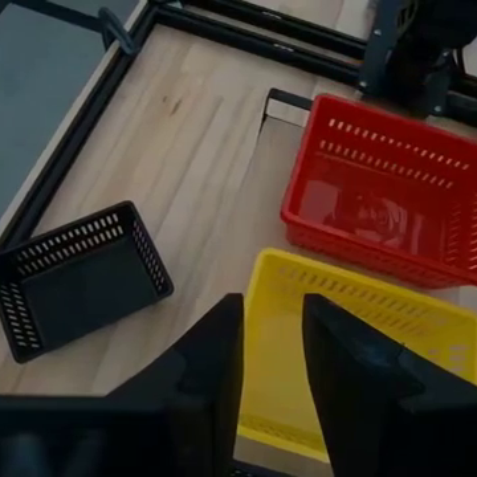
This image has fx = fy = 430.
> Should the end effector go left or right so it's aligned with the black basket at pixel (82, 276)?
My answer: left.
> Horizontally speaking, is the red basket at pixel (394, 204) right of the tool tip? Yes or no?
Yes
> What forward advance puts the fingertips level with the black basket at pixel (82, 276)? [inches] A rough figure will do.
13 in ahead.
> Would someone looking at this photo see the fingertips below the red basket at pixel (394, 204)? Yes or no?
Yes.
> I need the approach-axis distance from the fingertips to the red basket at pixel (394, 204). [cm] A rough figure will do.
26 cm or so.
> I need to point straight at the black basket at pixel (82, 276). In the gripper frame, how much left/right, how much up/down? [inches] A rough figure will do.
Move the gripper 7 in to the left and 5 in down.
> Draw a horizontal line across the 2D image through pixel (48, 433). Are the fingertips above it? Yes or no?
Yes.
